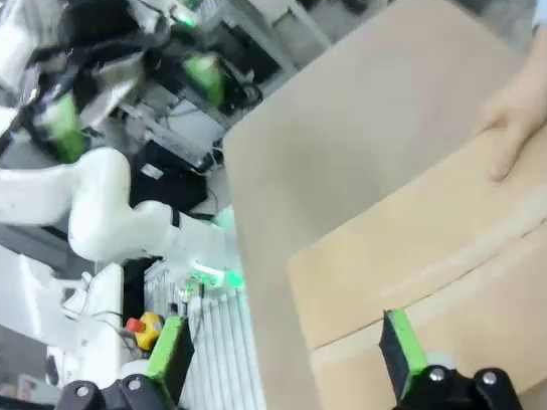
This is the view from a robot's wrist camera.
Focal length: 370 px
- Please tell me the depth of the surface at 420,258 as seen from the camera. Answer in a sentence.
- The z-distance from the camera to the surface at 420,258 is 41.3 cm.
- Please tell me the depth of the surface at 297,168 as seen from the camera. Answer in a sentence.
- The z-distance from the camera to the surface at 297,168 is 74.0 cm.
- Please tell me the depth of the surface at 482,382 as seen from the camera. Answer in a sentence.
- The z-distance from the camera to the surface at 482,382 is 8.4 cm.
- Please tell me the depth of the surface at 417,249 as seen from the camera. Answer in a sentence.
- The z-distance from the camera to the surface at 417,249 is 42.0 cm.
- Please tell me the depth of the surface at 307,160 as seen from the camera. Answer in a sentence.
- The z-distance from the camera to the surface at 307,160 is 72.2 cm.
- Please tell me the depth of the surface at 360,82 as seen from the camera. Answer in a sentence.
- The z-distance from the camera to the surface at 360,82 is 68.1 cm.
